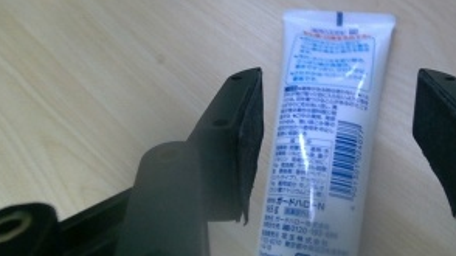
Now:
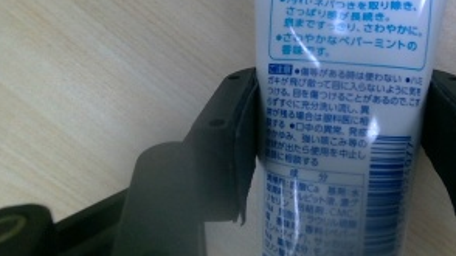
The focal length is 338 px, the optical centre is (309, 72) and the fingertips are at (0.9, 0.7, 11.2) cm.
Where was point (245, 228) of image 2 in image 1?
[248, 227]
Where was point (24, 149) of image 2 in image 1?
[120, 166]
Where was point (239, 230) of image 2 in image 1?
[243, 230]
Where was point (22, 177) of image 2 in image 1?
[112, 186]
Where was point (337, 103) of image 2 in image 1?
[319, 103]
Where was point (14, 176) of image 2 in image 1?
[108, 185]
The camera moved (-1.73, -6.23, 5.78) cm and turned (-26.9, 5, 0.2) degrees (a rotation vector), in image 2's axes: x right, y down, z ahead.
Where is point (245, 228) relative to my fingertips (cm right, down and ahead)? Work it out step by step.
Same point in image 1: (248, 227)
Lens distortion: small
Corrected for the turn = (248, 227) rotated by (26.9, -5, -0.2) degrees = (224, 60)
Parallax in y = 60 - 228 = -168 px
Pixels from centre = 60 - 72 = -12 px
Depth = (focal length * move down - pixels from centre * move ahead) / parallax = (338 * (-6.23) - (-12) * 5.78) / (-168) = (-2105.74 - (-69.36)) / (-168) = -2036.38 / (-168) = 12.1 cm
Right of the camera = (x - centre x) * depth / focal length = (245 - 309) * 12.1 / 338 = -2.3 cm
Down from the camera = (y - centre y) * depth / focal length = (228 - 72) * 12.1 / 338 = 5.6 cm
From the fingertips = (right, down, depth) - fingertips = (-2.3, 5.6, 12.1) - (0.9, 0.7, 11.2) = (-3.2, 4.9, 0.9) cm
Would closing now pinch that exact spot? no
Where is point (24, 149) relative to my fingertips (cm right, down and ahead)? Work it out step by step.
Same point in image 1: (120, 166)
Lens distortion: small
Corrected for the turn = (120, 166) rotated by (26.9, -5, -0.2) degrees = (83, 5)
Parallax in y = 5 - 149 = -144 px
Pixels from centre = 5 - 72 = -67 px
Depth = (focal length * move down - pixels from centre * move ahead) / parallax = (338 * (-6.23) - (-67) * 5.78) / (-144) = (-2105.74 - (-387.26)) / (-144) = -1718.48 / (-144) = 11.9 cm
Right of the camera: about -10.2 cm
Down from the camera: about 2.7 cm
From the fingertips = (right, down, depth) - fingertips = (-10.2, 2.7, 11.9) - (0.9, 0.7, 11.2) = (-11.1, 2.0, 0.7) cm
Would closing now pinch that exact spot? no
